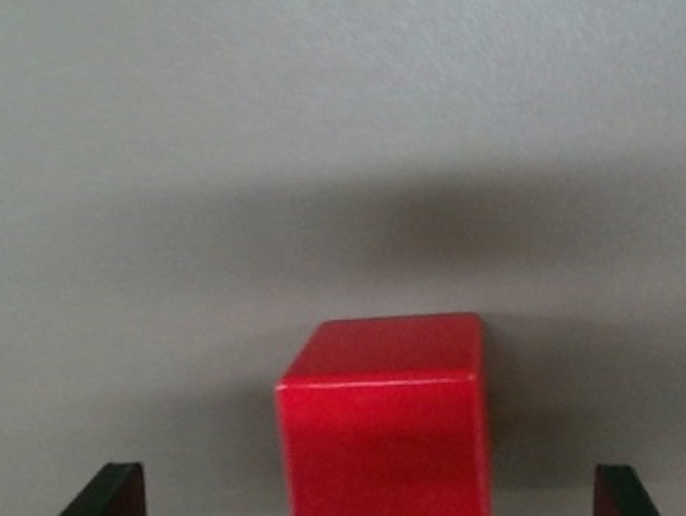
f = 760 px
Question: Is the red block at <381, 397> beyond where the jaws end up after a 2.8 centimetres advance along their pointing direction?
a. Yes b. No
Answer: b

